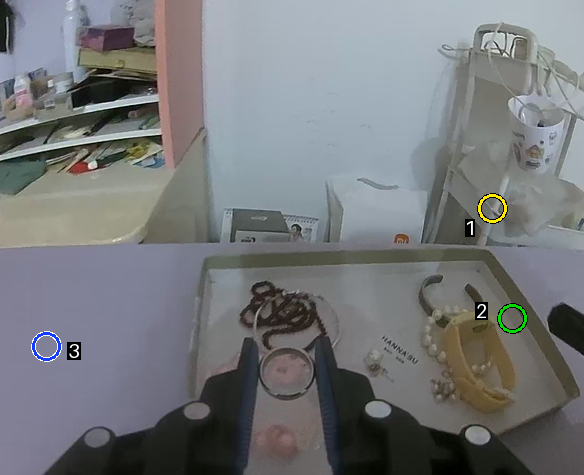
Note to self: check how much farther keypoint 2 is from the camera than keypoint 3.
5.8 cm
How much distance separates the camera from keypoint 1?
54.5 cm
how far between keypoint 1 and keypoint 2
34.8 cm
